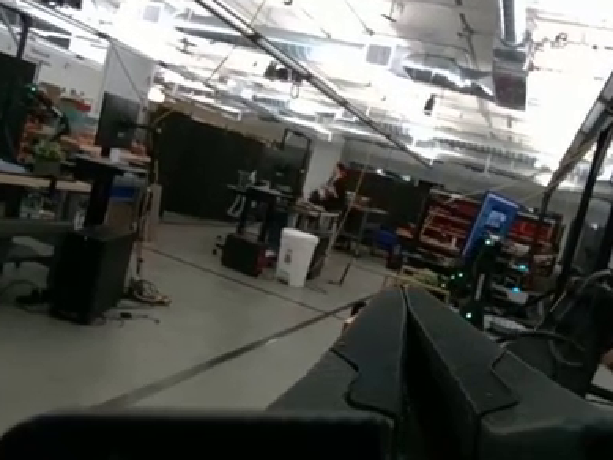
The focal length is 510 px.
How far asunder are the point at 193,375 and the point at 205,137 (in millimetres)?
3707

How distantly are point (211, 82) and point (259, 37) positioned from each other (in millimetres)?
772

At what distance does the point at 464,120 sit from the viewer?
5299mm

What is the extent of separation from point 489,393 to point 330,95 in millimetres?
5769

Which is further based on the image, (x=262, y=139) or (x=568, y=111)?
(x=262, y=139)

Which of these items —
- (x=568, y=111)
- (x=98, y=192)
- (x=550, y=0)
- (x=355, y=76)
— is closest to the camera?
(x=550, y=0)

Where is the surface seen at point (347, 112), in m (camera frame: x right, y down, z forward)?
(0.472, -1.322, 5.708)

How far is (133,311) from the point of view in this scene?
3.83 m

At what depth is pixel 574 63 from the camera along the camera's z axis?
13.591ft

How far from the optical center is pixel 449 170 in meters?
5.46

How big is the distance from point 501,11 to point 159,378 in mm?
3269

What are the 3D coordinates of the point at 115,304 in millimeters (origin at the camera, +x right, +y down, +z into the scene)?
(-1358, 538, 3838)

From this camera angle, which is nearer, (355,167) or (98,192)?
(98,192)

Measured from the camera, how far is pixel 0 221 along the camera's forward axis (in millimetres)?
3302

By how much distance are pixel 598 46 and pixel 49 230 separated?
4.20 m

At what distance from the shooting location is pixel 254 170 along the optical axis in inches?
239.12

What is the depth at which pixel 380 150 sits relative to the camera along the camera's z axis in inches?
225.75

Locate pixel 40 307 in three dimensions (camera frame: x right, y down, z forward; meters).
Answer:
(-1.715, 0.505, 3.502)

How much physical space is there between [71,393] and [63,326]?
815mm

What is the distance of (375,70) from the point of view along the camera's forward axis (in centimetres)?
549.1

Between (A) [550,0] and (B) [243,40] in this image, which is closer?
(A) [550,0]

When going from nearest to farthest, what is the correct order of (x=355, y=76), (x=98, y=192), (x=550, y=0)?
(x=550, y=0) → (x=98, y=192) → (x=355, y=76)

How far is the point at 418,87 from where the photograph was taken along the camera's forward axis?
17.720 feet
